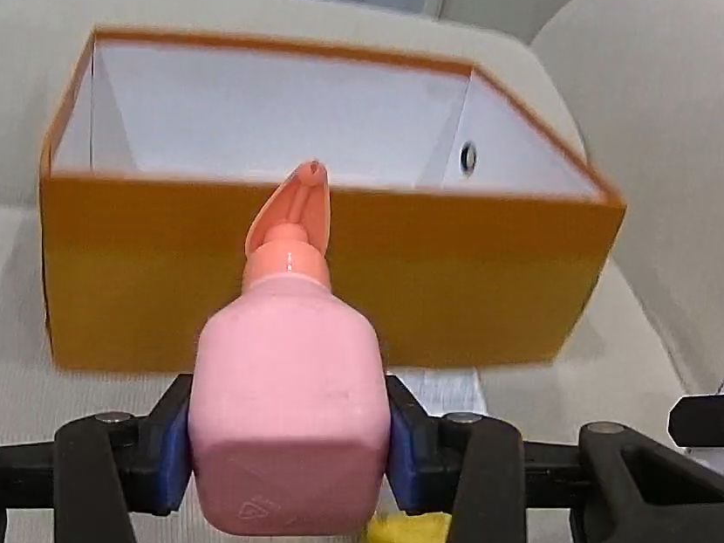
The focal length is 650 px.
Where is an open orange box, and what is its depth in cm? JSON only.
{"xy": [175, 278], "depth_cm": 29.7}
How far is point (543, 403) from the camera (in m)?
0.357
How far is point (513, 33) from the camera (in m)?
2.102
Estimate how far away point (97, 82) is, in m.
0.430
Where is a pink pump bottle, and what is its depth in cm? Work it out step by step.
Location: (289, 395)
Endpoints: (197, 348), (379, 348)
Size in pixels = 379 - 197 = 182 px
Physical size ≈ 3.6 cm
Distance from the camera = focal length * physical size / size in pixels = 650 * 3.6 / 182 = 12.9 cm
